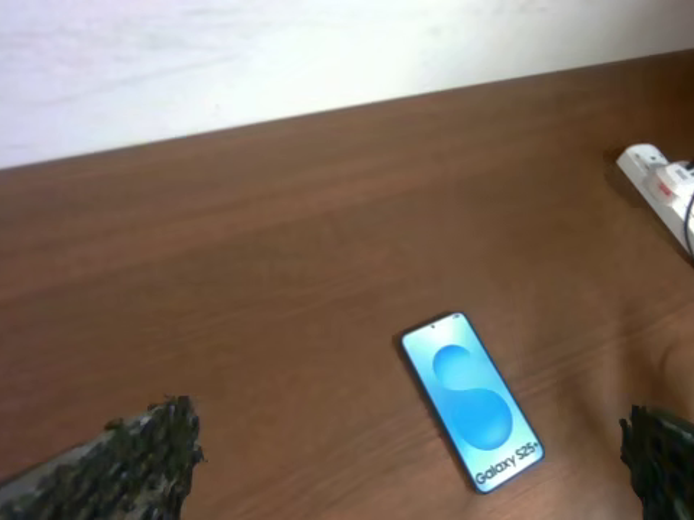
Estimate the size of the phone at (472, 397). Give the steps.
True size: about 15.7 cm
Opposite edges: (434, 322), (513, 476)
Size in pixels = sqrt((513 - 434)^2 + (476 - 322)^2) = 173 px
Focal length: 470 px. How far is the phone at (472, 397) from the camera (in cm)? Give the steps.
Distance = focal length * true size / size in pixels = 470 * 15.7 / 173 = 42.7 cm
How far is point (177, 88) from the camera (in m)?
0.482
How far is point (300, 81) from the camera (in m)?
0.546
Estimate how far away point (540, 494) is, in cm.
41.5
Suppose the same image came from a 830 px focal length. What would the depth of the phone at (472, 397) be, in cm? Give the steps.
Distance = focal length * true size / size in pixels = 830 * 15.7 / 173 = 75.3 cm
